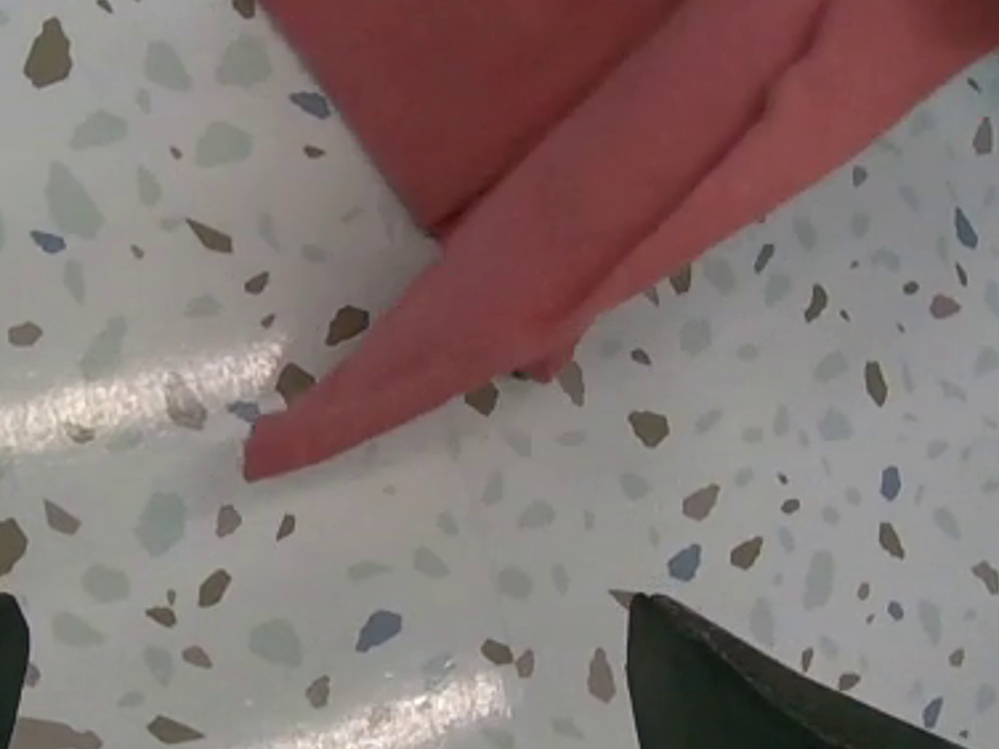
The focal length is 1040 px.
The lateral move that lines the hand up with the cloth near (601, 25) is 8.1 centimeters right.
Depth-wise, along the approach, the cloth near (601, 25) lies in front of the fingers by 23.9 centimeters.
